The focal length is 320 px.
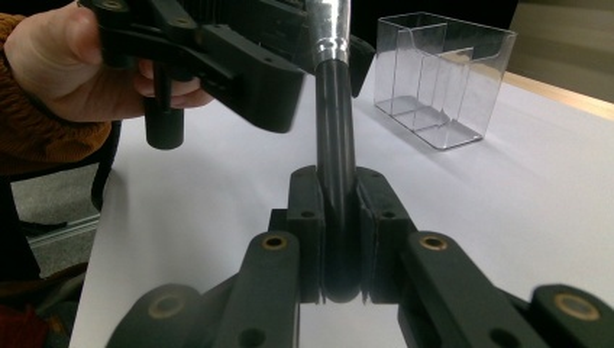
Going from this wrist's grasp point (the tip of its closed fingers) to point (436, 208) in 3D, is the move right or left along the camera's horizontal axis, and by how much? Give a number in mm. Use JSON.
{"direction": "right", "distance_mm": 91}

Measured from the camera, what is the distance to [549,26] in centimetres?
123.9

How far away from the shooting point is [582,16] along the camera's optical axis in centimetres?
114.5

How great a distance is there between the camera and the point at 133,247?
0.756ft

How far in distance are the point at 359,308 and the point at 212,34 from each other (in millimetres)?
158

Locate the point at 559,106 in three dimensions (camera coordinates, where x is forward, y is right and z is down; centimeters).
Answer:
(35.9, 29.1, -7.7)

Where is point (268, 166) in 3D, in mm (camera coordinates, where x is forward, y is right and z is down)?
(304, -36, -7)

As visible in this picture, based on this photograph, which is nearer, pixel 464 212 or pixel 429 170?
pixel 464 212

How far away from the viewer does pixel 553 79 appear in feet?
4.20

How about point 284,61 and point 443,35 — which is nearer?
point 284,61

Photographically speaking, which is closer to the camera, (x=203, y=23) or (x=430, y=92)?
(x=203, y=23)

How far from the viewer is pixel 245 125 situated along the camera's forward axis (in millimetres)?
377

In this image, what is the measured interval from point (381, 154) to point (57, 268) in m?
1.24

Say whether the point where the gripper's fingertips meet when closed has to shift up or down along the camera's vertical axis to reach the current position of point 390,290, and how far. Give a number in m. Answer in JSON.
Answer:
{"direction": "down", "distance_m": 0.021}

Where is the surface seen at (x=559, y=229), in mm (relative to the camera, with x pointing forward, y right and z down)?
(215, 174, 39)

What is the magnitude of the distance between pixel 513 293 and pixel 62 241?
1434 millimetres

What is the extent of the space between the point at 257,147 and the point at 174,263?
152 millimetres

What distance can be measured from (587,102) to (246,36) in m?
0.47

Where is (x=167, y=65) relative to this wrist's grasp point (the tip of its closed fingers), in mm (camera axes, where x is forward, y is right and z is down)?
(2, -60, -46)

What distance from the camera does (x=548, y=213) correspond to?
228 millimetres

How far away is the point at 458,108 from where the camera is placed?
0.28 meters

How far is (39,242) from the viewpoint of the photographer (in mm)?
1165

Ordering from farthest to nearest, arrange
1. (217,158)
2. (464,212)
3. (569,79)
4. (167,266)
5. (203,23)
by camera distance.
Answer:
(569,79)
(217,158)
(464,212)
(167,266)
(203,23)

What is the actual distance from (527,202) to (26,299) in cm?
47.3

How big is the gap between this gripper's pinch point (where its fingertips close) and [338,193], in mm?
28

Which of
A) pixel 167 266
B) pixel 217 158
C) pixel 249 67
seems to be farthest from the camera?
pixel 217 158

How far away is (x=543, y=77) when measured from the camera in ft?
4.29
